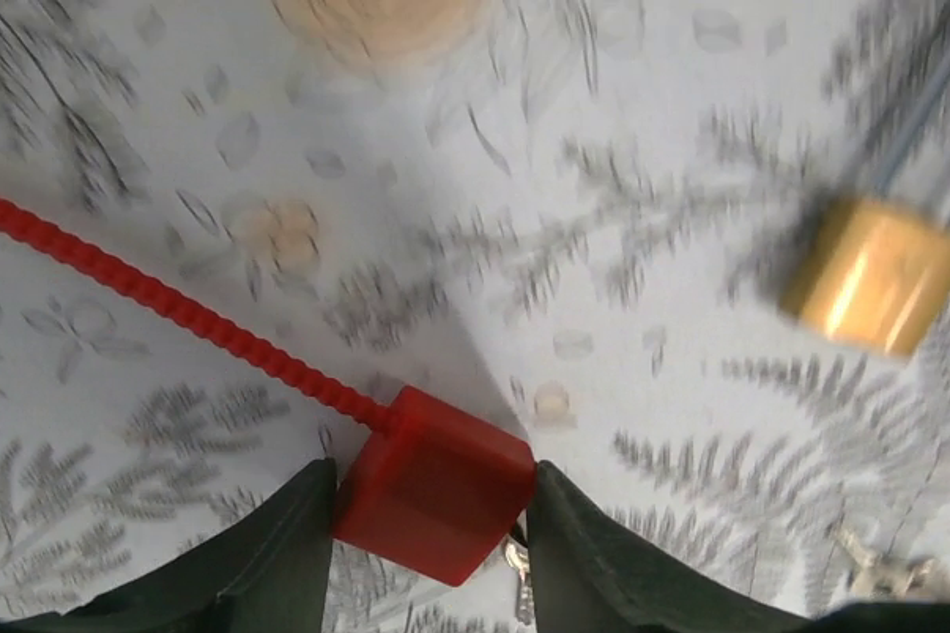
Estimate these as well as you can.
Tell me the gap between the fingertips and the brass padlock. Answer in m.
~0.098 m
